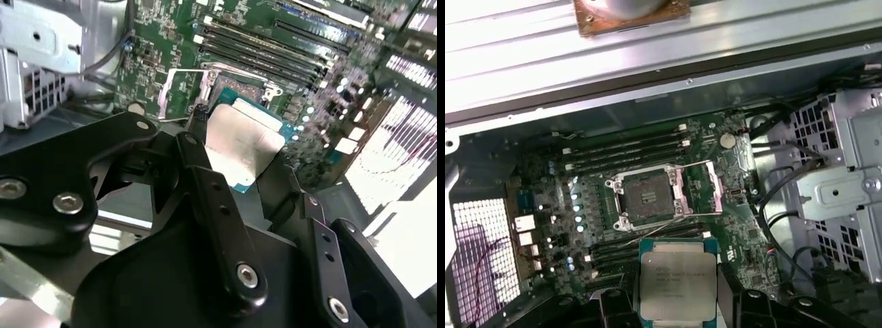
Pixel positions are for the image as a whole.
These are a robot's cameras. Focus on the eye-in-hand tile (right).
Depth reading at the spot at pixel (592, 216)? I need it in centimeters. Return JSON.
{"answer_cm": 34.5}
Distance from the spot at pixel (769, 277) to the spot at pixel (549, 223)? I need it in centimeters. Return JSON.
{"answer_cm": 28.9}
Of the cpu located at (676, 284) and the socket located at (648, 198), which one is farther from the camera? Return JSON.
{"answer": "socket"}
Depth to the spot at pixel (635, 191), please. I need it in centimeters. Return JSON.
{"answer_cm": 34.5}
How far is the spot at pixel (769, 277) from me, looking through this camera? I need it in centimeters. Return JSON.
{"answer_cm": 34.3}
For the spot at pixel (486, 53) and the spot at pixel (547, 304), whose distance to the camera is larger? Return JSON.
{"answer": "spot at pixel (486, 53)"}
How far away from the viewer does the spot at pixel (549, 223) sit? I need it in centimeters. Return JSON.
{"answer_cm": 34.6}
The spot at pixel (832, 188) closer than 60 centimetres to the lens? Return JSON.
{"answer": true}
